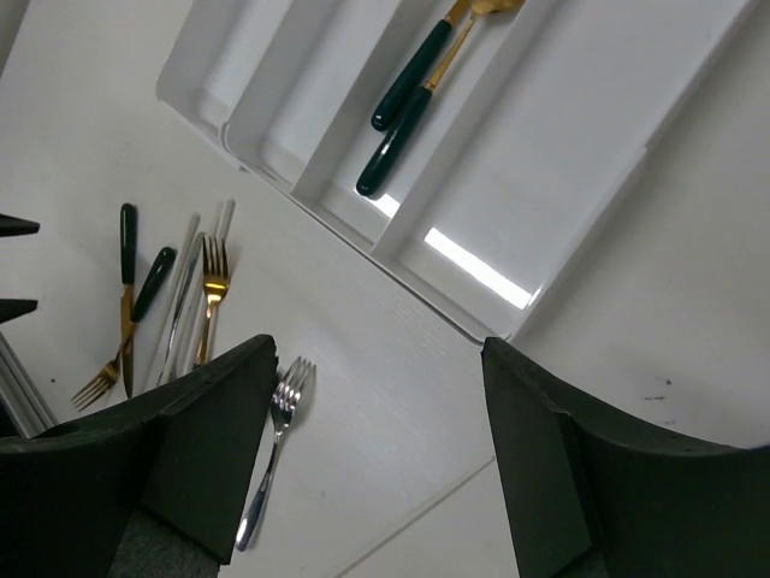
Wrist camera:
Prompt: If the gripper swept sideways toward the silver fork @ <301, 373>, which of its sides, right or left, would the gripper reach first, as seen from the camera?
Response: right

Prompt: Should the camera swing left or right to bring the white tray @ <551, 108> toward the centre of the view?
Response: right

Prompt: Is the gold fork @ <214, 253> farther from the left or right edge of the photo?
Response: right

